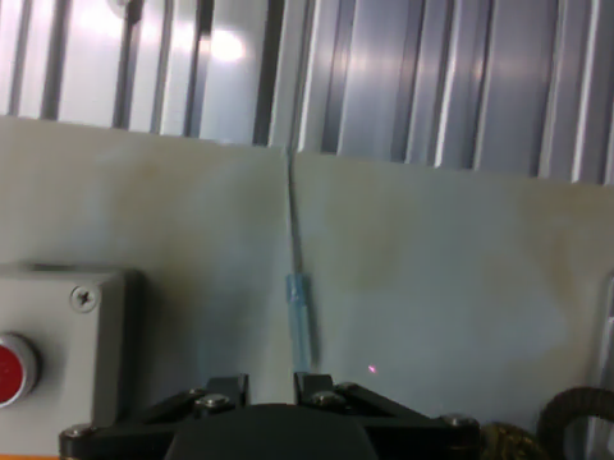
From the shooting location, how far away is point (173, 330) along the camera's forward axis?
0.32 m

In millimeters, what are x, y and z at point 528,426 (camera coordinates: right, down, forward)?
(127, 112, 340)

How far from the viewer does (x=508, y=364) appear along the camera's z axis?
13.32 inches

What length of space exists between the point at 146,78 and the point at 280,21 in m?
0.08

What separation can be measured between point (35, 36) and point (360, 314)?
24.1cm

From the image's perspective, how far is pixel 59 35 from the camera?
0.32 metres

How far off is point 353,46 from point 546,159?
0.13 metres

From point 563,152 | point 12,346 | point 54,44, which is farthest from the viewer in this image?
point 563,152

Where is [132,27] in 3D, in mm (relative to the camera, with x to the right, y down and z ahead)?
(-98, -114, 321)

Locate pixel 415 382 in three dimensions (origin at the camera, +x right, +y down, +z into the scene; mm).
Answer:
(62, 87, 335)

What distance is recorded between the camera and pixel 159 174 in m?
0.32

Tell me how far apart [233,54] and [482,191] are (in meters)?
0.16

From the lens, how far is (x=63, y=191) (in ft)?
1.04

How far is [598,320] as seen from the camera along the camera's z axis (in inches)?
13.44

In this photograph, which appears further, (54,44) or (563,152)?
(563,152)

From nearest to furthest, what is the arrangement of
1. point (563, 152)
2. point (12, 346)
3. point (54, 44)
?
1. point (12, 346)
2. point (54, 44)
3. point (563, 152)

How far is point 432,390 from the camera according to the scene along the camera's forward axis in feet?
1.10

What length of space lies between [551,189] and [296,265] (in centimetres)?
15.3

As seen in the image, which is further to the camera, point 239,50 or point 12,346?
point 239,50

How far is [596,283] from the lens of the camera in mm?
341

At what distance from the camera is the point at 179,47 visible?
1.061 feet
